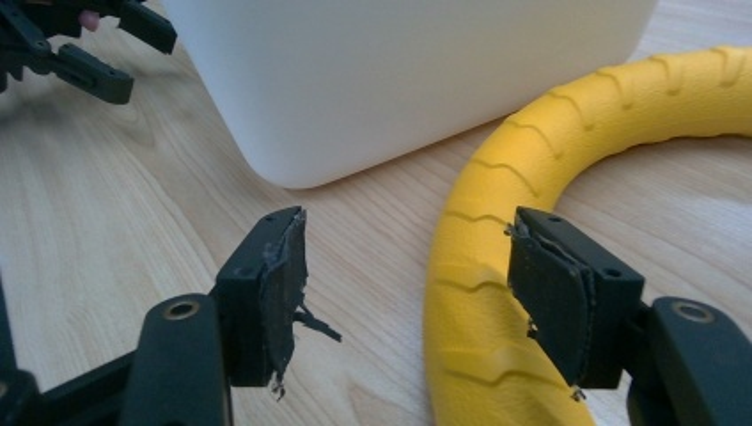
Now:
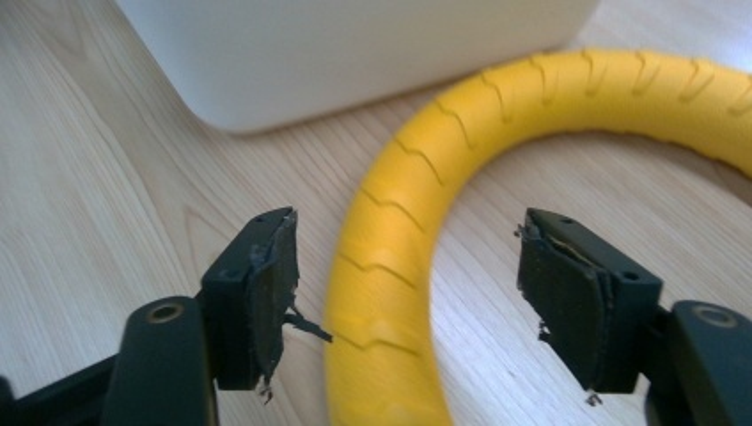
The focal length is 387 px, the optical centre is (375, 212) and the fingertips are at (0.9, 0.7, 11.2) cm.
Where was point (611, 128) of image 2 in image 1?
[699, 134]
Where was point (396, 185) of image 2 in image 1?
[487, 200]
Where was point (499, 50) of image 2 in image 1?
[557, 75]
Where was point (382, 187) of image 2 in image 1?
[471, 203]
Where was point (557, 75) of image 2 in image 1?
[632, 79]
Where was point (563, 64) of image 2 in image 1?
[634, 69]
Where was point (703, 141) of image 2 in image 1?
out of view
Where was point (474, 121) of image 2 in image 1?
[555, 130]
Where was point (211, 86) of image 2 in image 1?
[276, 135]
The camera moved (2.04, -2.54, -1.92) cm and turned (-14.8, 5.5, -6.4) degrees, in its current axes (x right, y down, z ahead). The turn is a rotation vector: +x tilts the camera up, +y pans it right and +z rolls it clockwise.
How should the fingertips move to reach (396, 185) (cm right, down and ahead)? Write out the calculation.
Same point in image 1: (487, 200)
Lens distortion: small
With the camera's turn undone = (487, 200) rotated by (14.8, -5.5, 6.4) degrees = (457, 109)
Shift in y = 109 - 185 = -76 px
Pixels from centre = 109 - 212 = -103 px
Depth = (focal length × move down - pixels from centre × move ahead) / shift = (387 × (-2.54) - (-103) × (-1.92)) / (-76) = (-982.98 - 197.76) / (-76) = -1180.74 / (-76) = 15.5 cm
Right of the camera = (x - centre x) × depth / focal length = (396 - 375) × 15.5 / 387 = 0.8 cm
Down from the camera = (y - centre y) × depth / focal length = (185 - 212) × 15.5 / 387 = -1.1 cm
Offset = (right, down, depth) - fingertips = (0.8, -1.1, 15.5) - (0.9, 0.7, 11.2) = (-0.1, -1.8, 4.3) cm
Between the fingers? no
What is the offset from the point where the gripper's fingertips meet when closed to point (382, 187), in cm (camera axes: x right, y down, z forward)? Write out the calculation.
Same point in image 1: (471, 203)
Lens distortion: small
With the camera's turn undone = (471, 203) rotated by (14.8, -5.5, 6.4) degrees = (441, 111)
Shift in y = 111 - 187 = -76 px
Pixels from centre = 111 - 212 = -101 px
Depth = (focal length × move down - pixels from centre × move ahead) / shift = (387 × (-2.54) - (-101) × (-1.92)) / (-76) = (-982.98 - 193.92) / (-76) = -1176.9 / (-76) = 15.5 cm
Right of the camera = (x - centre x) × depth / focal length = (382 - 375) × 15.5 / 387 = 0.3 cm
Down from the camera = (y - centre y) × depth / focal length = (187 - 212) × 15.5 / 387 = -1.0 cm
Offset = (right, down, depth) - fingertips = (0.3, -1.0, 15.5) - (0.9, 0.7, 11.2) = (-0.6, -1.7, 4.3) cm
Between the fingers? no
